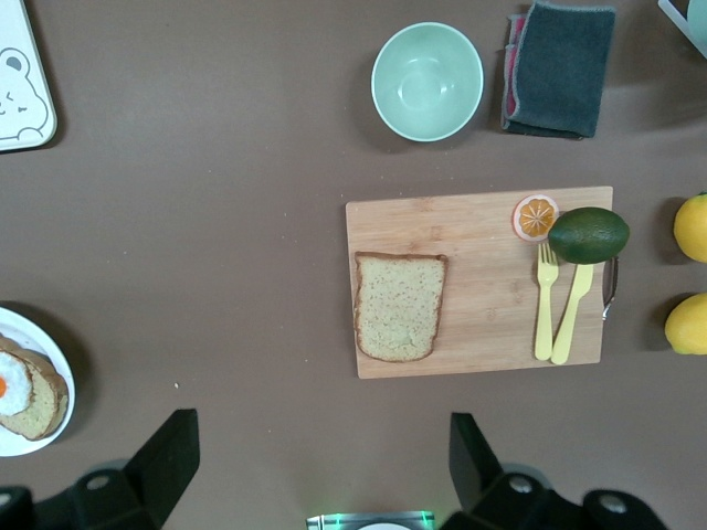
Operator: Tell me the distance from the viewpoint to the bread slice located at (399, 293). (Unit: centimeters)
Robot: 55.4 cm
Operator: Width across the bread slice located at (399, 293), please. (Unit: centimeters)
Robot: 11.1 cm
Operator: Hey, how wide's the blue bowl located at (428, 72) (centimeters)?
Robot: 12.0 cm
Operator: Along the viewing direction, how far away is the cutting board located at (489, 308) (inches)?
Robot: 22.0 in
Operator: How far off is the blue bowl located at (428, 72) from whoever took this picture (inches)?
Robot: 19.3 in
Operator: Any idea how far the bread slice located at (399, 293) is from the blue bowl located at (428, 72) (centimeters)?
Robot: 26.7 cm
